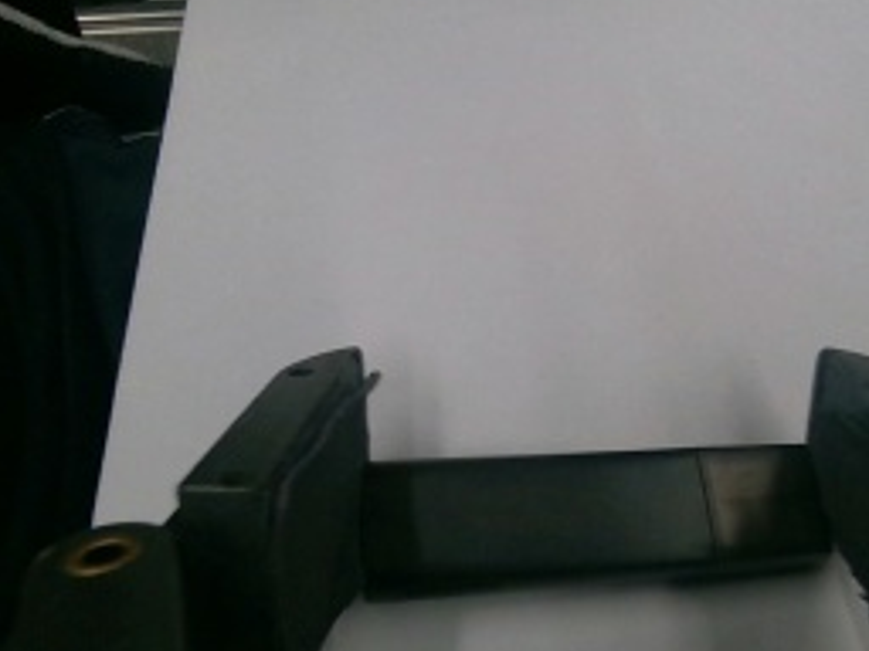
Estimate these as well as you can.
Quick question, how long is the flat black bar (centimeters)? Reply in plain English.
5.4 cm end to end.
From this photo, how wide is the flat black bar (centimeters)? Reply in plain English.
About 1.5 cm.
